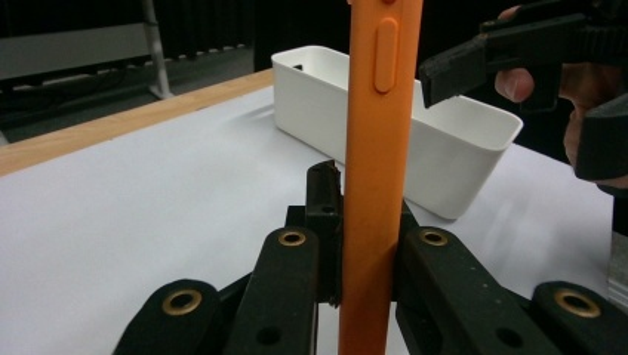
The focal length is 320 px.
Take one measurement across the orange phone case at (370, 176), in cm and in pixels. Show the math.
Actual span ≈ 1.3 cm
Endpoints: (345, 176), (403, 178)
Span in the image = √((403 − 345)² + (178 − 176)²) = 58 px
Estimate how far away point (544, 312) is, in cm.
5.5
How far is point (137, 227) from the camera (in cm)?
28.2
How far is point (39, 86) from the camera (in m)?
1.731
